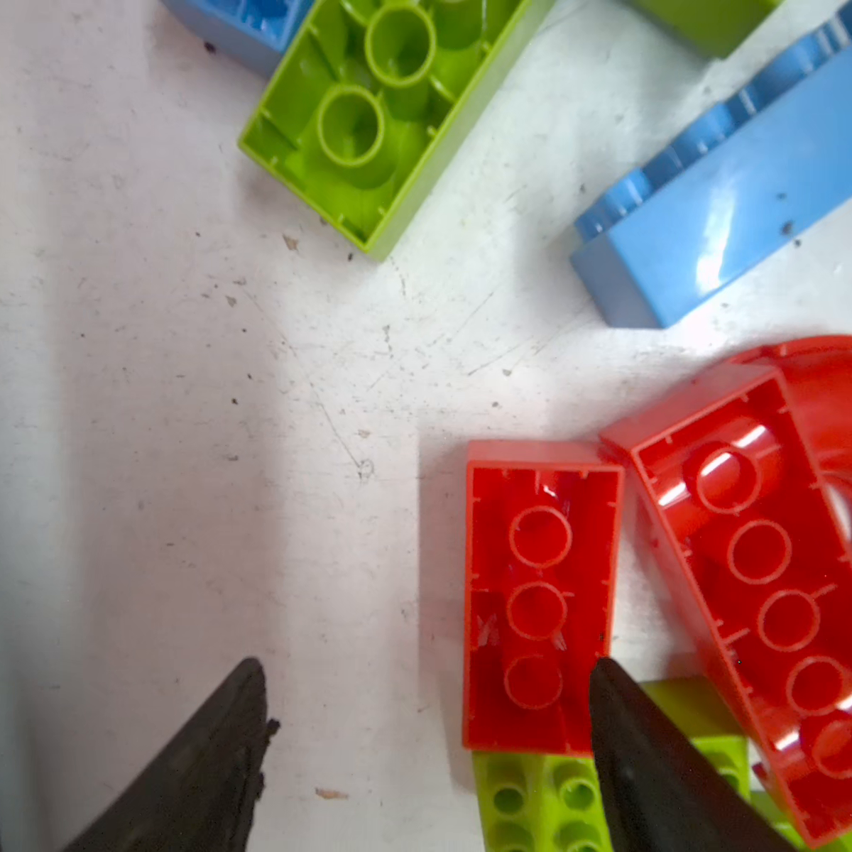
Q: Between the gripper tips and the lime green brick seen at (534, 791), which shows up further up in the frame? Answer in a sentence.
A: In the frame, the gripper tips appear further up.
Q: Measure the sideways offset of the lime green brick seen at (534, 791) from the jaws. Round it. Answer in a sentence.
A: Lining my fingers up with the lime green brick seen at (534, 791) takes a sideways move of 3 cm to the right.
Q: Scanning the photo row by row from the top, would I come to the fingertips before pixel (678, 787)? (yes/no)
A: Yes.
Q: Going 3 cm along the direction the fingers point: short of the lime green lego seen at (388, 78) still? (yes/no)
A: Yes.
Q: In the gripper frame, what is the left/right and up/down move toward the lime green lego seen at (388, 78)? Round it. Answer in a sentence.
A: In the plane normal to the approach direction, the tool must move to align with the lime green lego seen at (388, 78) by 1 cm to the left and 10 cm up.
